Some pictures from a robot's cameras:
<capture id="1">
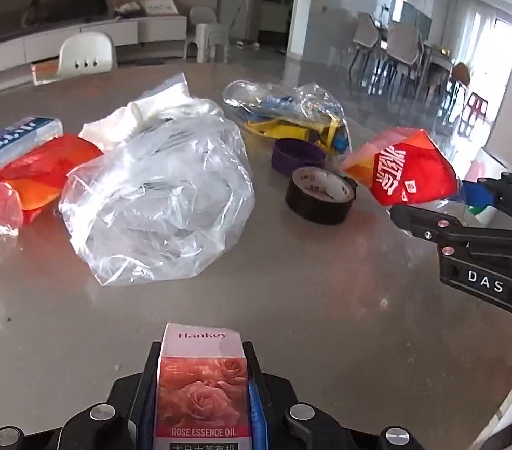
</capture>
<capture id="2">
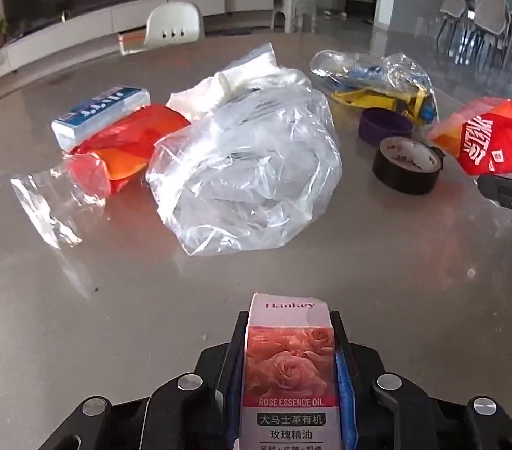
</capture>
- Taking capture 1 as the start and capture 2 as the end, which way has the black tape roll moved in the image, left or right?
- right
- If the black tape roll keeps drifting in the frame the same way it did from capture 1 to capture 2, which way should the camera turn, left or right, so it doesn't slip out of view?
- right
